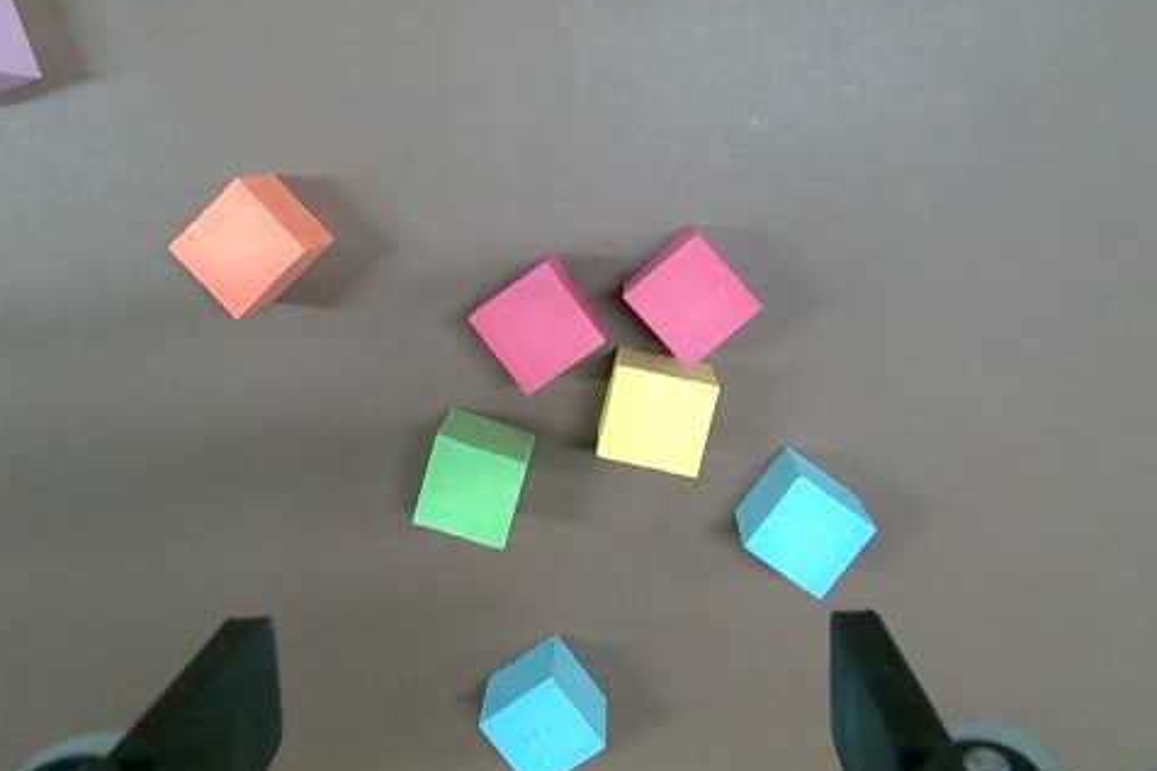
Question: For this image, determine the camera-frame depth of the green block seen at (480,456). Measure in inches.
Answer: 22.7 in from the camera.

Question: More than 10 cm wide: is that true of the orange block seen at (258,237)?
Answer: no

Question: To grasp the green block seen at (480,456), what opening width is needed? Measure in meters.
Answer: It's about 0.057 m across.

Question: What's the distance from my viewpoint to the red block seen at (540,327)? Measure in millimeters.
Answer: 561 mm or so.

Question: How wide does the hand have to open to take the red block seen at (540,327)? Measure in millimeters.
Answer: Roughly 61 mm.

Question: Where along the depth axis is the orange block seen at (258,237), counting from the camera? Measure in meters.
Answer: I'd estimate 0.553 m.

